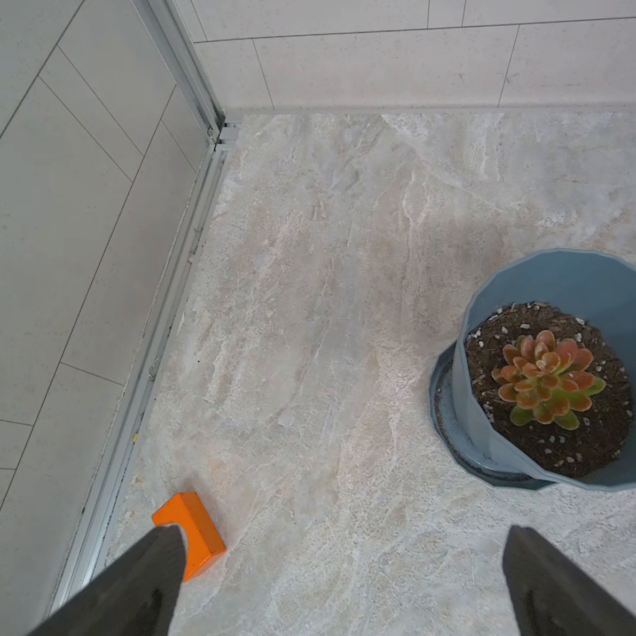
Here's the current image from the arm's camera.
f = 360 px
### How far left or right of the fingertips is the blue pot at [583, 366] in m?
0.160 m right

### What's the approach distance from the fingertips to the blue pot at [583, 366] in m?
0.141 m

